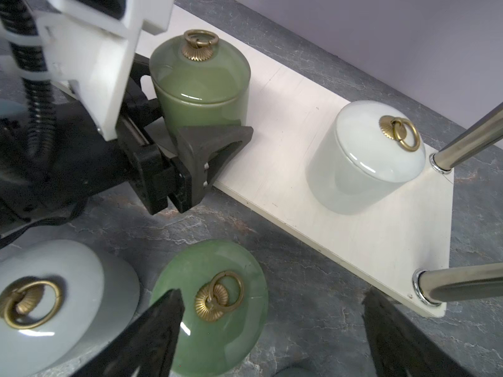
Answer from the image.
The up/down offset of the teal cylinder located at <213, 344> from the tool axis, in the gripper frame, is 5.4 cm down.
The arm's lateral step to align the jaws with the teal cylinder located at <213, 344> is 3.6 cm to the left.
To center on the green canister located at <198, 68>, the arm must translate left.
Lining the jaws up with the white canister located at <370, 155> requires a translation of 7.0 cm to the right and 3.8 cm up.
